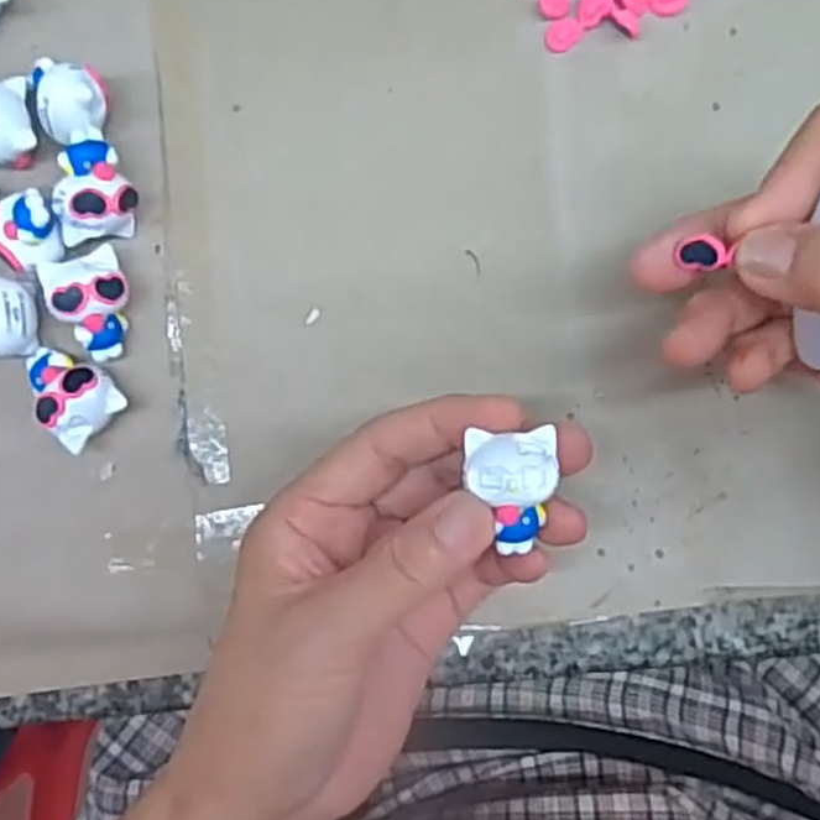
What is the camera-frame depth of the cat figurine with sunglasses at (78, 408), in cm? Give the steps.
Opposite edges: (31, 357), (104, 430)
Physical size parallel to the image plane ≈ 3.4 cm
Size in the image = √((104 − 31)² + (430 − 357)²) = 103 px
Focal length ≈ 930 px
Depth = focal length × physical size / size in the image = 930 × 3.4 / 103 = 30.7 cm
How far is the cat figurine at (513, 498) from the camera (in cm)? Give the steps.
Opposite edges: (511, 431), (511, 555)
Physical size parallel to the image plane ≈ 3.4 cm
Size in the image = 555 − 431 = 124 px
Depth = focal length × physical size / size in the image = 930 × 3.4 / 124 = 25.5 cm
